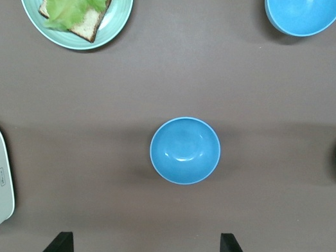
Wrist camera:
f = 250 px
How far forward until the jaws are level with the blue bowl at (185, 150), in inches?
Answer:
14.4 inches ahead.
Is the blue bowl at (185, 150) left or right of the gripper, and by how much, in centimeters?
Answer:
5.5 centimeters to the right to line up with the blue bowl at (185, 150).
